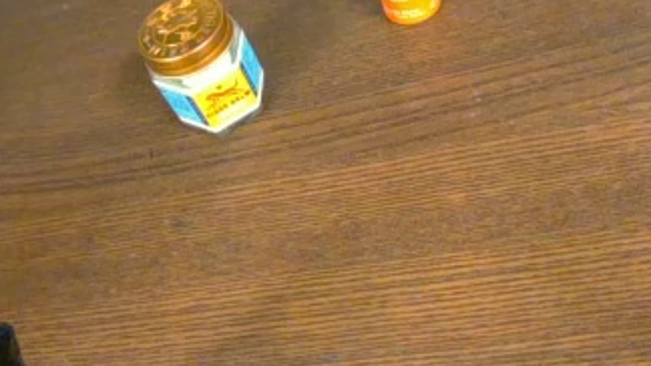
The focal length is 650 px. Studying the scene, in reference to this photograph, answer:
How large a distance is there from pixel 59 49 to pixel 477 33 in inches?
9.19

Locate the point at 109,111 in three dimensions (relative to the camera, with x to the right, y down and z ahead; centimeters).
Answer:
(-10.7, -3.6, 32.5)

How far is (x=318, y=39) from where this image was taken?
1.023 feet

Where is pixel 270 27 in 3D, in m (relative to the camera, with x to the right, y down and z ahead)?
(-0.028, -0.079, 0.327)

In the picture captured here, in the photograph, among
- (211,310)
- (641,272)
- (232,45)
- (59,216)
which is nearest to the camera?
(641,272)

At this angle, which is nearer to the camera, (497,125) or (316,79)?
(497,125)

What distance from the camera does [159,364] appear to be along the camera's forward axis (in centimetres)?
24.1

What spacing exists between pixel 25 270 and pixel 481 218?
190 mm

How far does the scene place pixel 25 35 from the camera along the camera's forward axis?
0.386 metres

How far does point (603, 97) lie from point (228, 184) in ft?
0.511

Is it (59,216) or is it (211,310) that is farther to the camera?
(59,216)

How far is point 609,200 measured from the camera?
0.738 feet

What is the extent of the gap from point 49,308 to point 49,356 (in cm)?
2.1

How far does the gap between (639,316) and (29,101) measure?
0.305 m

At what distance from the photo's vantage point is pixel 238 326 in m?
0.240

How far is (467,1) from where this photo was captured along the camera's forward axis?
298 millimetres

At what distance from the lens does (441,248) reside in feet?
0.767

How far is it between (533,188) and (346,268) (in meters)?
0.074

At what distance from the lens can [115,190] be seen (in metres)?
0.294

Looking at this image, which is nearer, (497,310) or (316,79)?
(497,310)

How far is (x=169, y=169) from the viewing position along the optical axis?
29.2cm

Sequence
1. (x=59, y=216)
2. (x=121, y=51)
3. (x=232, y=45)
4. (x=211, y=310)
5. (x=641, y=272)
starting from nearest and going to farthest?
(x=641, y=272) → (x=211, y=310) → (x=232, y=45) → (x=59, y=216) → (x=121, y=51)

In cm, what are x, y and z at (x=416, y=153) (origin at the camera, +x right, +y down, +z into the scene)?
(3.7, -1.2, 25.9)
